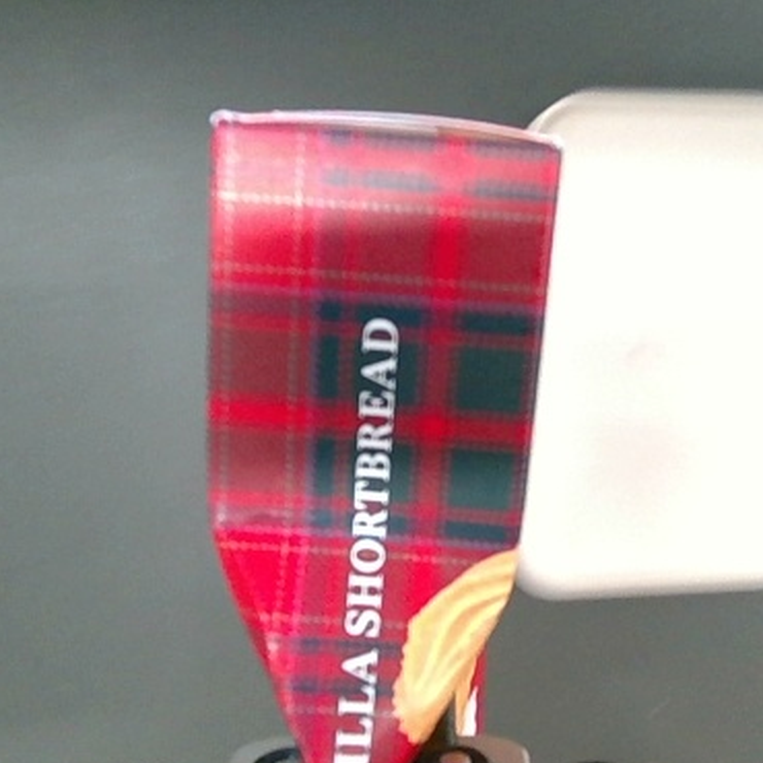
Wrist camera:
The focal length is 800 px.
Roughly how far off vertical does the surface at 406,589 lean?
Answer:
83°.
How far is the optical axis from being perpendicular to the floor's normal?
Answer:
79°.
